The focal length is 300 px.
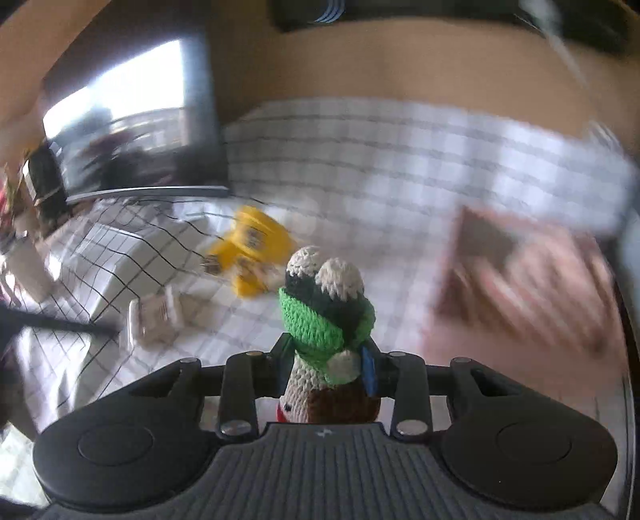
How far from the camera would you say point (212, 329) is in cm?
32.2

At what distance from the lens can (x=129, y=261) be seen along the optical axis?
0.38m

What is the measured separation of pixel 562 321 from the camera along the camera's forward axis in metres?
0.20

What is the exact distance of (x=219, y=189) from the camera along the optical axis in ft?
1.30

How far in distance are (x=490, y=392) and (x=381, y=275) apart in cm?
28.9

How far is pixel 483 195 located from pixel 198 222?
0.43 m

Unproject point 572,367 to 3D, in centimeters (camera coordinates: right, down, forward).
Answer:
(19.8, 7.3, 17.1)

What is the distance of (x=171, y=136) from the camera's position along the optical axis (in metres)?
0.38

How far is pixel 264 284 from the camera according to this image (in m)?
0.35

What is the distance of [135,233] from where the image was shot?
42.6cm

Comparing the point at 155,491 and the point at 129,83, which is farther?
the point at 129,83

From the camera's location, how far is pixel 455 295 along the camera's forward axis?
9.59 inches

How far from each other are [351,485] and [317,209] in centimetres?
39.3

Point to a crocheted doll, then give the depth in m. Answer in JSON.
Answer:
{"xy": [326, 316], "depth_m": 0.113}

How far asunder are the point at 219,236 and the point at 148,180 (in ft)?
0.63

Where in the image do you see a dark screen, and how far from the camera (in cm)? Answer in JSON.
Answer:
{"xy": [132, 120], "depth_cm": 39.8}

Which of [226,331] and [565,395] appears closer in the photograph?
[565,395]

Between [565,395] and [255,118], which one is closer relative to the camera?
[565,395]

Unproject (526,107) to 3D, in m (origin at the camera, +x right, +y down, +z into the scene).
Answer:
(0.248, -0.208, 0.265)
